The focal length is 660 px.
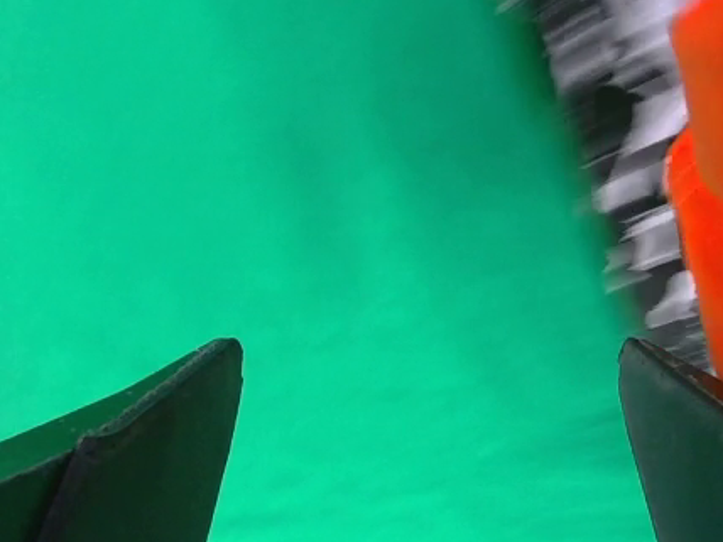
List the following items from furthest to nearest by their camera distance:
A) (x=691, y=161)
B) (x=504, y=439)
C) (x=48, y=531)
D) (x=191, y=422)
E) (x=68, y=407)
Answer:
(x=68, y=407) → (x=504, y=439) → (x=691, y=161) → (x=191, y=422) → (x=48, y=531)

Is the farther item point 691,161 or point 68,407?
point 68,407

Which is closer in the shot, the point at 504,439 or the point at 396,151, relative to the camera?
the point at 396,151

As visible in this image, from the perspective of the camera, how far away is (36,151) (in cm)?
23.6

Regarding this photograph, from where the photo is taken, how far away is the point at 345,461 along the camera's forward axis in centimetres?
24.1

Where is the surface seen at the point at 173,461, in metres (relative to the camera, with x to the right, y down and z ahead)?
(-0.032, 0.032, 0.116)

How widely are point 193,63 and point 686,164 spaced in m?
0.142

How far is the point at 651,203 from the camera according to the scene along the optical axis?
16.8 cm

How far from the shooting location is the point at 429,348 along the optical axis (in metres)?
0.210

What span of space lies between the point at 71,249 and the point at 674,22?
0.685 ft

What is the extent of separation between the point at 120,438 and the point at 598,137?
0.132m

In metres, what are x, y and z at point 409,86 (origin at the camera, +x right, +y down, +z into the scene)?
(0.013, -0.050, 0.181)

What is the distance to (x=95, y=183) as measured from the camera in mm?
233

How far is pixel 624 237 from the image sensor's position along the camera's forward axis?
174mm

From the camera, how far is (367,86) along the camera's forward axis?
0.185 m

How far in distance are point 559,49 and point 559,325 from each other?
0.256 ft

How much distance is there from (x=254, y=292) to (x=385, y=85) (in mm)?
84

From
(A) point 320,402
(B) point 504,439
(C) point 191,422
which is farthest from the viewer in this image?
(A) point 320,402

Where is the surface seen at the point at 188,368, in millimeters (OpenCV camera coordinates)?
(-32, 18, 128)

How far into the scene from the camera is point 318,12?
0.597 ft

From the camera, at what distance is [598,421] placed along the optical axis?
199 millimetres

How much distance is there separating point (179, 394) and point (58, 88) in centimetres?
14.7
